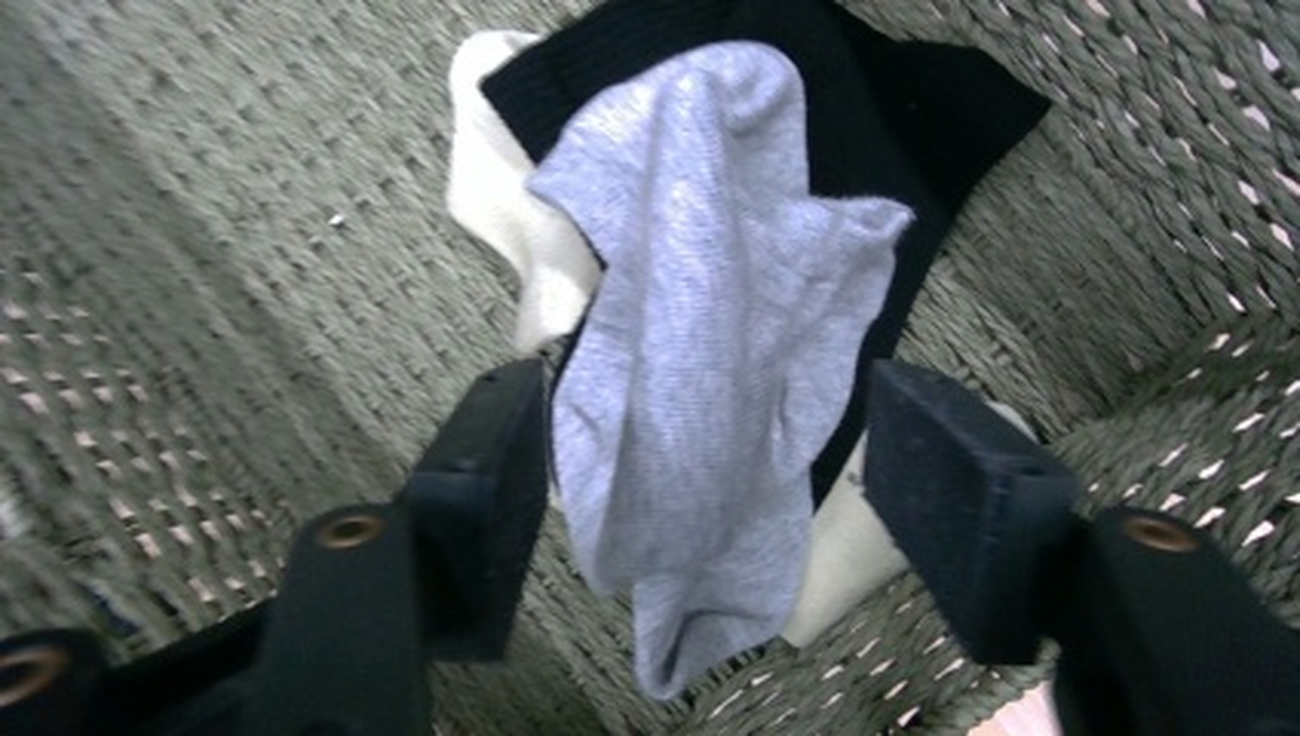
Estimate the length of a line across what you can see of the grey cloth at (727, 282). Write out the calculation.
Real size ≈ 13.9 cm
Edges: (707, 48), (758, 640)
Size in the image = √((758 - 707)² + (640 - 48)²) = 594 px
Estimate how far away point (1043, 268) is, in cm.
18.7
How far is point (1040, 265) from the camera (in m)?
0.19
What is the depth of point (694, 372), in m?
0.14
